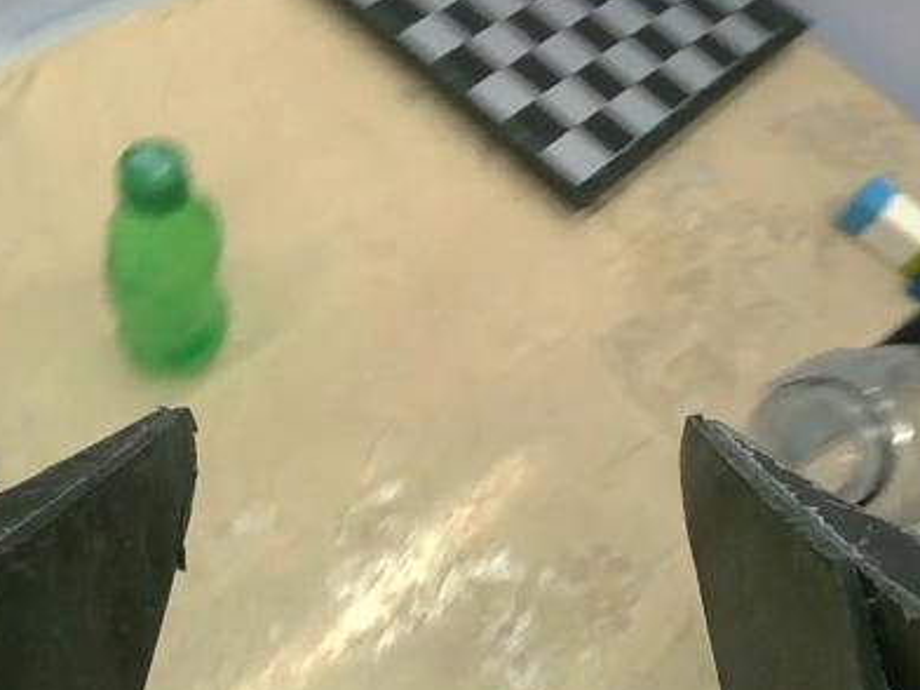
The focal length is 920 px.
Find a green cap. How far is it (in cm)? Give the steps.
Location: (151, 167)
Edges: (146, 140), (158, 210)
Size in the image = sqrt((158 - 146)^2 + (210 - 140)^2) = 71 px
True size ≈ 3.1 cm
Depth = focal length * true size / size in the image = 920 * 3.1 / 71 = 40.2 cm
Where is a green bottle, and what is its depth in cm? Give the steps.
Location: (167, 231)
Edges: (108, 261), (218, 254)
Size in the image = sqrt((218 - 108)^2 + (261 - 254)^2) = 110 px
True size ≈ 5.2 cm
Depth = focal length * true size / size in the image = 920 * 5.2 / 110 = 43.5 cm
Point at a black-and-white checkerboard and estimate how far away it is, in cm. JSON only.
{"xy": [569, 15], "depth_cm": 71.8}
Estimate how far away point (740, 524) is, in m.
0.114
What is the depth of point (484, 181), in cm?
63.6
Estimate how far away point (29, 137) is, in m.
0.583
